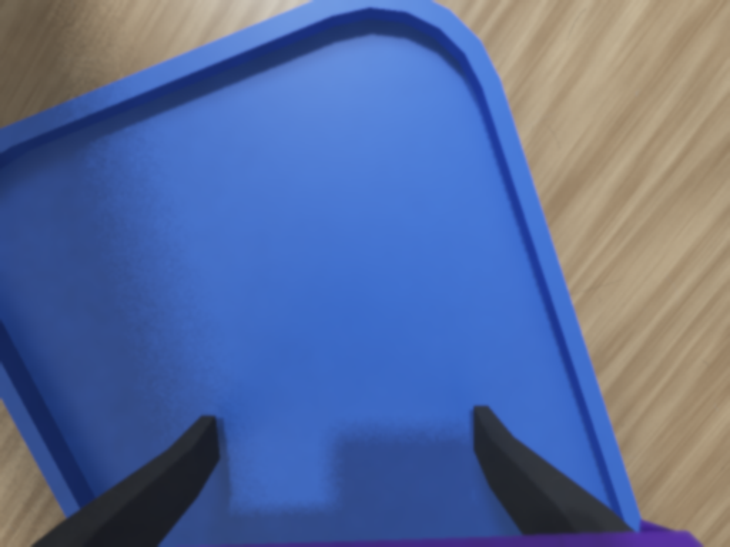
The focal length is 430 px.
* **wrist image vertical delta from the gripper axis to the tray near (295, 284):** Up 4.6 centimetres.
* **closer to TCP (pixel (442, 410)/pixel (193, 99)):** Pixel (442, 410).
* **the tray lateral side vs the fingertips:** Left.
* **side offset from the jaws to pixel (73, 61):** Left 7.9 centimetres.
* **forward gripper travel left to the tray:** 0.7 centimetres.
* **pixel (73, 61) offset above or below gripper aim (wrist camera):** Up 11.1 centimetres.
